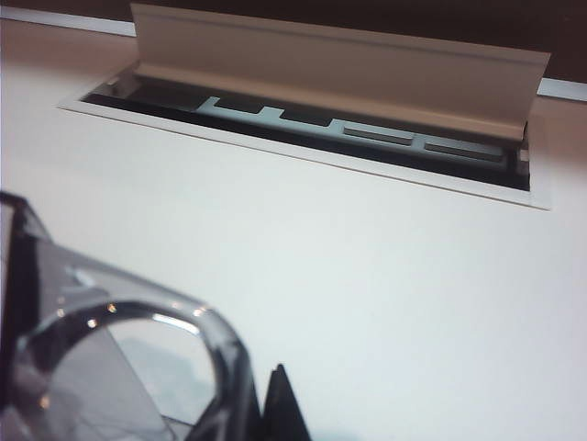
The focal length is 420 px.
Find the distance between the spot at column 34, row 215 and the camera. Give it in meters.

0.271 meters

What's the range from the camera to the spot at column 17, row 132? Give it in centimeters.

34.4 centimeters

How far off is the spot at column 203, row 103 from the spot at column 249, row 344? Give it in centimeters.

24.8 centimeters

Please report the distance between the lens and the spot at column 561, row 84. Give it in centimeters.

36.2 centimeters

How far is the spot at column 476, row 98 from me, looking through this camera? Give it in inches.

13.2 inches

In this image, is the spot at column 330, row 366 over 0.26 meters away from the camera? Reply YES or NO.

NO

